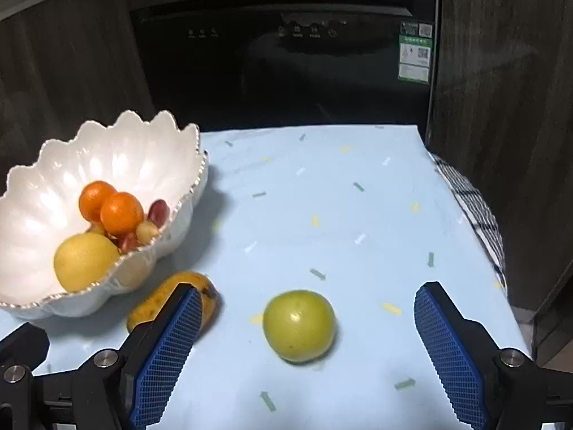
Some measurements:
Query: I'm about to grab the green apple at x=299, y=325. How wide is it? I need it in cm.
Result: The green apple at x=299, y=325 measures 4.7cm across.
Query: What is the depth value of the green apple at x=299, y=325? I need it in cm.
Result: The distance from the camera to the green apple at x=299, y=325 is 20.1cm.
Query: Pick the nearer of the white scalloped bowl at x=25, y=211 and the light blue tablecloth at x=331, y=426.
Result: Of the light blue tablecloth at x=331, y=426 and the white scalloped bowl at x=25, y=211, the one nearer the lens is the light blue tablecloth.
